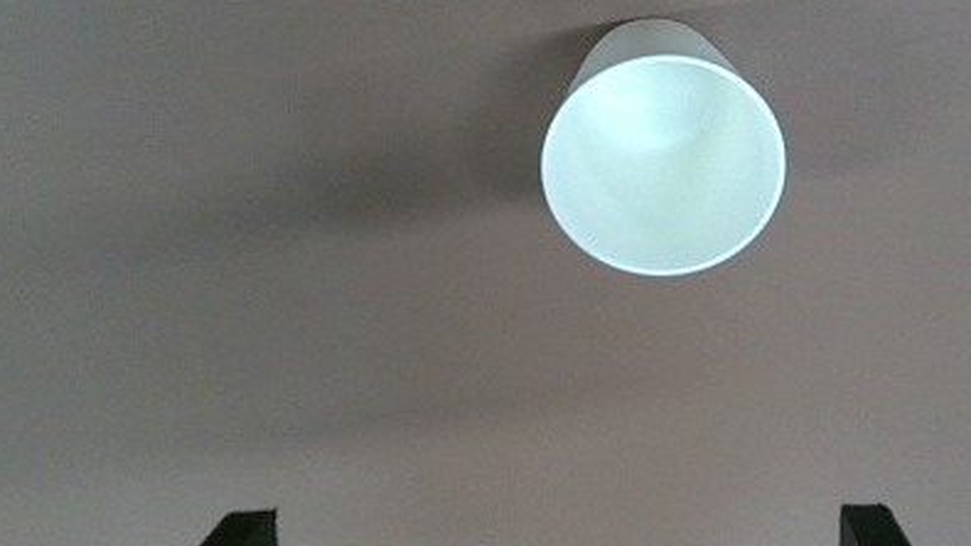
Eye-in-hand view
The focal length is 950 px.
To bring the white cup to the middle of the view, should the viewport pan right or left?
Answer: right
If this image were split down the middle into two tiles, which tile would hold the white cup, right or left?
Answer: right
